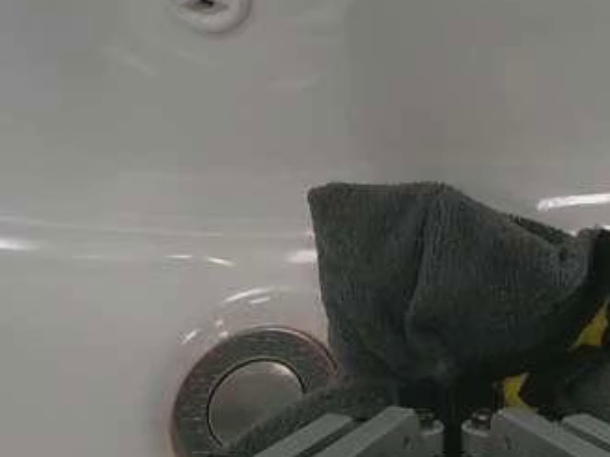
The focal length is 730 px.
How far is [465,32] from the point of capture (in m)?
0.22

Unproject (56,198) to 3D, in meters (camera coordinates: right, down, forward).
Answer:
(-0.101, -0.012, 0.313)

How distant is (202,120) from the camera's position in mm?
271

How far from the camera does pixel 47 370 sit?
30.6 centimetres

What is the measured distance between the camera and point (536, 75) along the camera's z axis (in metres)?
0.22

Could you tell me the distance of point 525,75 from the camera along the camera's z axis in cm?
22.4

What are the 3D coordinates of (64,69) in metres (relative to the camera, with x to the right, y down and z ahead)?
(-0.086, -0.057, 0.274)

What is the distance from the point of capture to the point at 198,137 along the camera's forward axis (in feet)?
0.91

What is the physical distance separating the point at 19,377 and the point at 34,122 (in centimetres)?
10.3

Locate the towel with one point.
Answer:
(463, 291)

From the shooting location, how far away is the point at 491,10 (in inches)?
8.31

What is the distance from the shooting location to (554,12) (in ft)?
0.68

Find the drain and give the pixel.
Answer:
(249, 400)

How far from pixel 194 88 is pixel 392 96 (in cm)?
7.1

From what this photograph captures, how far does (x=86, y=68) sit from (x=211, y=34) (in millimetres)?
54
